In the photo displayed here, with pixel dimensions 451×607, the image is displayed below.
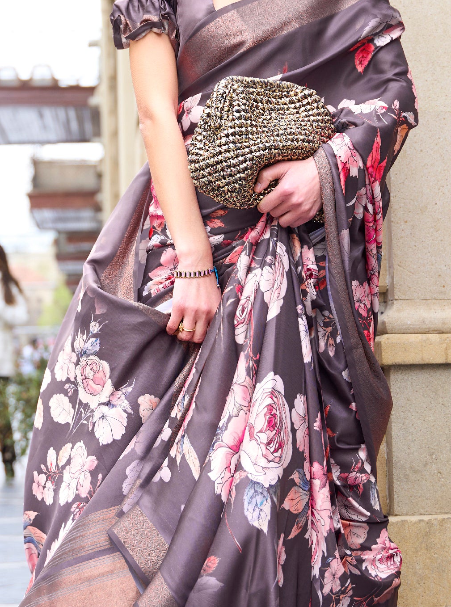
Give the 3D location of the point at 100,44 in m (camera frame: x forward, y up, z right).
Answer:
(15.74, 3.47, -1.68)

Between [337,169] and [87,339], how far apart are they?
686 millimetres

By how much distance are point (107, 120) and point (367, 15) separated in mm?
10291

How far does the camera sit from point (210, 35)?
268 cm

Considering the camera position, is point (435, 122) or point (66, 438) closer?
point (66, 438)

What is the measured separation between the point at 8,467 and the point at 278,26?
7.35 meters

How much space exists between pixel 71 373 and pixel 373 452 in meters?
0.70

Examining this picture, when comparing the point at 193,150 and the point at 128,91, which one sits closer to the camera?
the point at 193,150

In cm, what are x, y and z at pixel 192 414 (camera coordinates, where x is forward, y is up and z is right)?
(252, -23, -7)

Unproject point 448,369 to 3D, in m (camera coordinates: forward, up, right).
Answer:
(3.12, -0.17, 0.57)

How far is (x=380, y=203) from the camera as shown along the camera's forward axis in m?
2.69

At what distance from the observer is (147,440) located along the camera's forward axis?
258cm

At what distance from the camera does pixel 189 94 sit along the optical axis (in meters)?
2.76

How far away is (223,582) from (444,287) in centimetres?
120

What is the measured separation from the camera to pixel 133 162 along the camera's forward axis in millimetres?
7254

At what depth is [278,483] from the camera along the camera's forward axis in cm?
240

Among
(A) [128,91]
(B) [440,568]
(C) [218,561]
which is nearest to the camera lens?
(C) [218,561]

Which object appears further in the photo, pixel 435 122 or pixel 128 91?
pixel 128 91

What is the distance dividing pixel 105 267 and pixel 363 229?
602 mm

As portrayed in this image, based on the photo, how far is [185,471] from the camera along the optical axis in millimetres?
2462

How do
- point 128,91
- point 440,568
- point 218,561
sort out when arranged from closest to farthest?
point 218,561
point 440,568
point 128,91

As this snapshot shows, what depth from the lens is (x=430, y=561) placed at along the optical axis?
305 centimetres

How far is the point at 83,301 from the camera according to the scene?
2.73 metres
